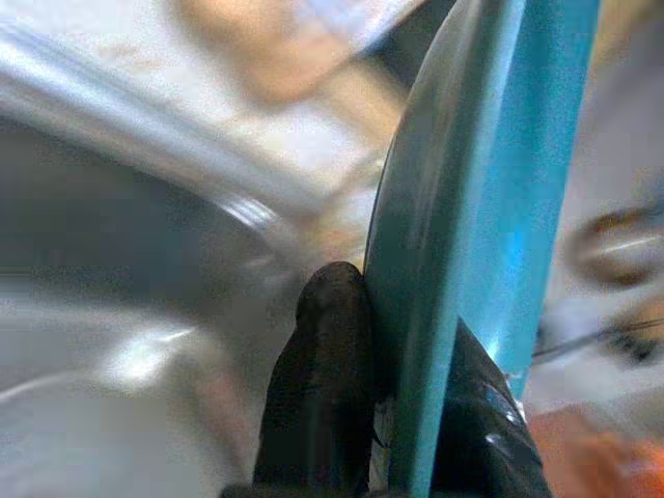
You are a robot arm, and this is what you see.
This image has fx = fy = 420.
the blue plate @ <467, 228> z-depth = 5.8cm.
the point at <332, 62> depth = 40.9cm.
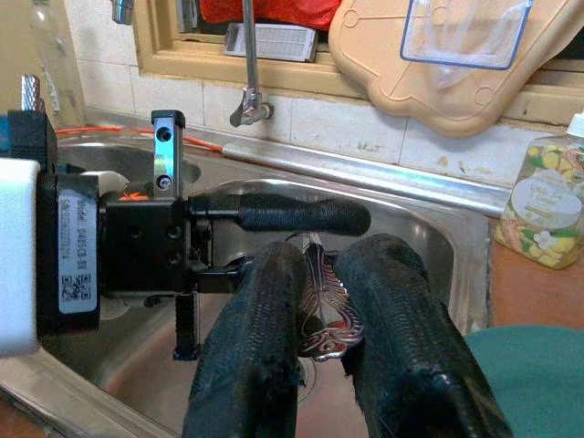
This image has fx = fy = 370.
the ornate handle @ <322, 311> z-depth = 9.2cm.
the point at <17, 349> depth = 9.6cm.
